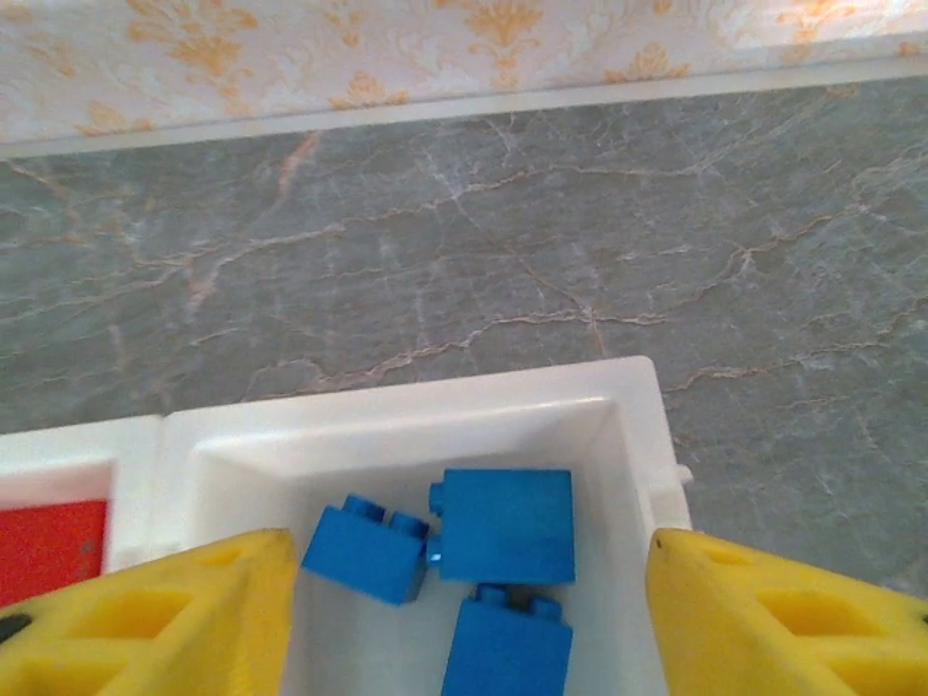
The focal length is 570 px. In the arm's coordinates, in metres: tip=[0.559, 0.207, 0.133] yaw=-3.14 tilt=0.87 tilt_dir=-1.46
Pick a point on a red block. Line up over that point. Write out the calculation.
Red block: at (50, 543)
Going straight down, the gripper lands at: (503, 569)
Offset right in the picture ≈ -0.141 m
Offset up in the picture ≈ 0.007 m
Picture right, in the arm's axes = (cos(yaw), sin(yaw)) = (cos(-3.14), sin(-3.14)) = (-1.000, -0.002)
Picture up, in the arm's axes = (-sin(yaw), cos(yaw)) = (0.002, -1.000)
Move = offset right × picture right + offset up × picture up = -0.141 × (-1.000, -0.002) + 0.007 × (0.002, -1.000) = (0.141, -0.007) m
New position = tip + move = (0.559, 0.207) + (0.141, -0.007) = (0.700, 0.200) m
Distance to move = √(0.141² + (-0.007)²) = 0.141 m
Lined up before the move (within 0.02 m)? 0.141 ≥ 0.02, so no
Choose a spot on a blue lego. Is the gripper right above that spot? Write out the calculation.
Blue lego: at (511, 651)
Going straight down, the gripper lands at: (503, 569)
Offset right in the picture ≈ 0.001 m
Offset up in the picture ≈ -0.021 m
Picture right, in the arm's axes = (cos(yaw), sin(yaw)) = (cos(-3.14), sin(-3.14)) = (-1.000, -0.002)
Picture up, in the arm's axes = (-sin(yaw), cos(yaw)) = (0.002, -1.000)
Move = offset right × picture right + offset up × picture up = 0.001 × (-1.000, -0.002) + (-0.021) × (0.002, -1.000) = (-0.001, 0.021) m
New position = tip + move = (0.559, 0.207) + (-0.001, 0.021) = (0.558, 0.228) m
Distance to move = √((-0.001)² + 0.021²) = 0.021 m
Lined up (within 0.02 m)? 0.021 ≥ 0.02, so no
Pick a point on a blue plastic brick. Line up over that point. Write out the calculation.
Blue plastic brick: at (371, 557)
Going straight down, the gripper lands at: (503, 569)
Offset right in the picture ≈ -0.039 m
Offset up in the picture ≈ 0.003 m
Picture right, in the arm's axes = (cos(yaw), sin(yaw)) = (cos(-3.14), sin(-3.14)) = (-1.000, -0.002)
Picture up, in the arm's axes = (-sin(yaw), cos(yaw)) = (0.002, -1.000)
Move = offset right × picture right + offset up × picture up = -0.039 × (-1.000, -0.002) + 0.003 × (0.002, -1.000) = (0.039, -0.003) m
New position = tip + move = (0.559, 0.207) + (0.039, -0.003) = (0.598, 0.204) m
Distance to move = √(0.039² + (-0.003)²) = 0.039 m
Lined up before the move (within 0.02 m)? 0.039 ≥ 0.02, so no
